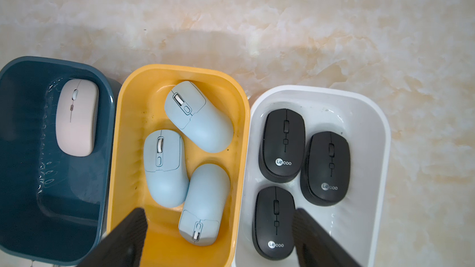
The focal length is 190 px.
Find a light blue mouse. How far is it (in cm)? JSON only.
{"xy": [167, 181], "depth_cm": 25.7}
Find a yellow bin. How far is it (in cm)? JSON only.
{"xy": [178, 261], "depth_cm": 25.5}
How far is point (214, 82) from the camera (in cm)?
26.2
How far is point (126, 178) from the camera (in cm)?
26.2
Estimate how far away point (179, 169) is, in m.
0.264
